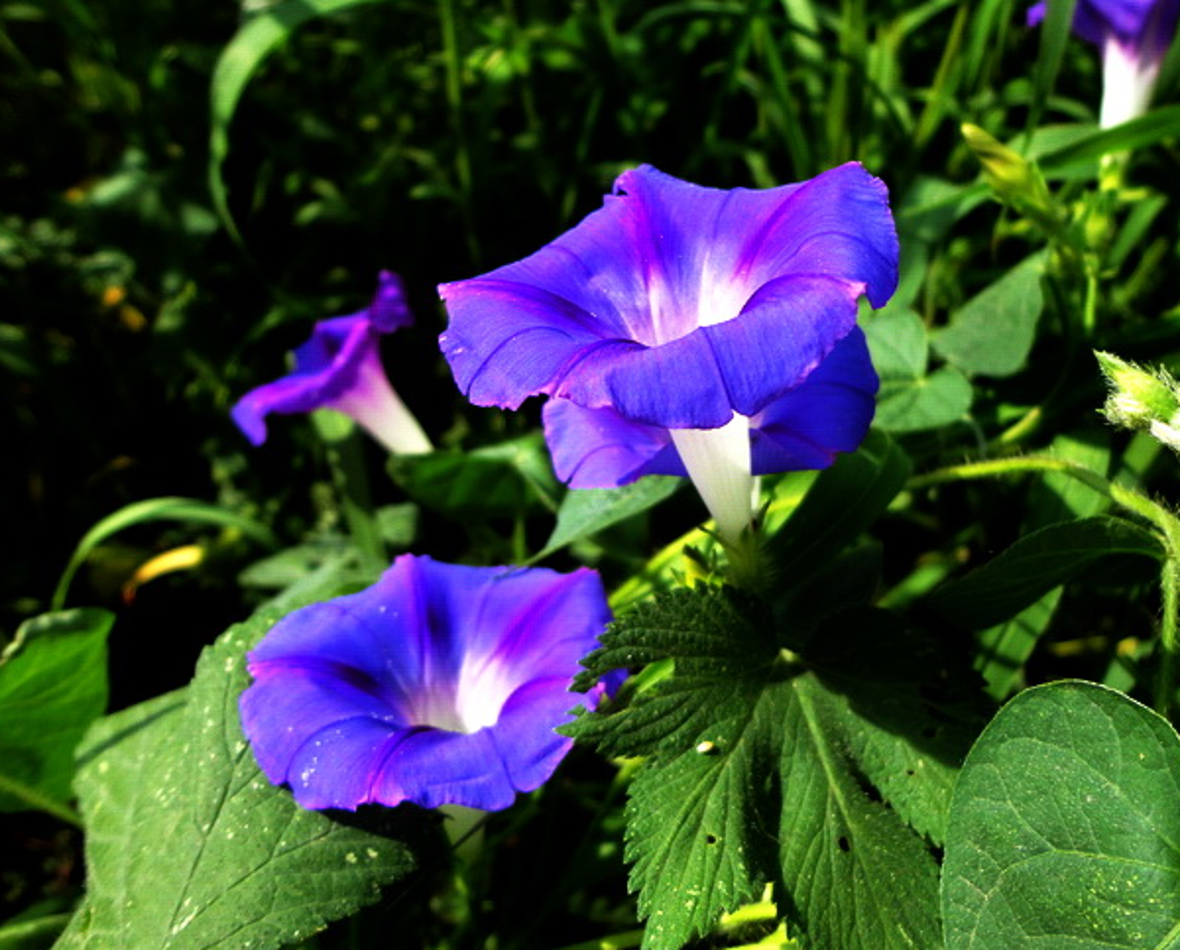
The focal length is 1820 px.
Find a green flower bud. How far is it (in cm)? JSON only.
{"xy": [1013, 179], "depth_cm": 29.5}
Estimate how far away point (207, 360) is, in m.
0.405
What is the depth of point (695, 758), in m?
0.255
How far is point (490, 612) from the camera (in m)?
0.292
